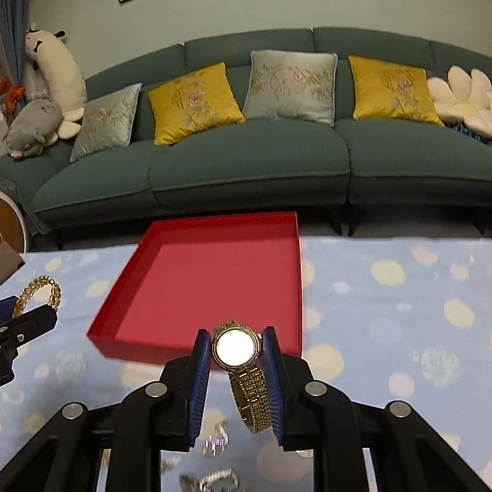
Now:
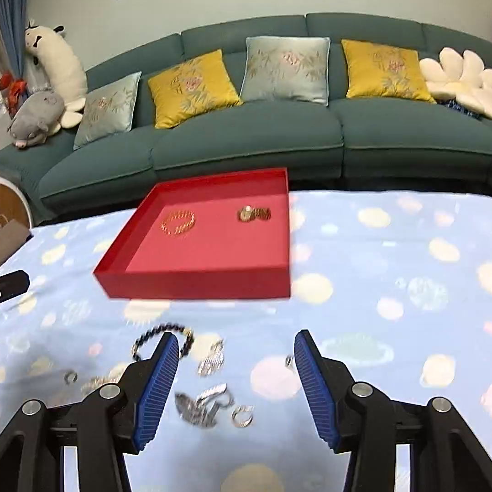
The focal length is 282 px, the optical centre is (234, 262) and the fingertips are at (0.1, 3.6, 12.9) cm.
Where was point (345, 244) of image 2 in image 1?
[358, 307]
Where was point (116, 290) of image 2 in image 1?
[112, 350]
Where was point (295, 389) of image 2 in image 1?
[299, 475]
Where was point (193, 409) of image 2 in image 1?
out of view
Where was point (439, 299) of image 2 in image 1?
[451, 371]
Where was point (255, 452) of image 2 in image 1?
out of view
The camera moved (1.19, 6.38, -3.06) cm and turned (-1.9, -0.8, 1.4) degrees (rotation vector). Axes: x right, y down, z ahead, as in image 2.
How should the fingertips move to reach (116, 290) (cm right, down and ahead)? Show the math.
Match in image 1: (112, 350)
Lens distortion: too large to triangulate
Estimated depth ≈ 33.3 cm
Right of the camera ≈ -15.0 cm
Down from the camera ≈ 3.5 cm
Offset = (right, down, depth) - fingertips = (-15.0, 3.5, 33.3) - (0.1, 3.6, 12.9) = (-15.1, -0.1, 20.4) cm
Between the fingers? no
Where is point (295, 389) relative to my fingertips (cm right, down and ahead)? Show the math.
Match in image 1: (299, 475)
Lens distortion: too large to triangulate
Estimated depth ≈ 22.0 cm
Right of the camera ≈ 5.2 cm
Down from the camera ≈ 10.9 cm
Offset = (right, down, depth) - fingertips = (5.2, 10.9, 22.0) - (0.1, 3.6, 12.9) = (5.1, 7.3, 9.1) cm
Between the fingers? no
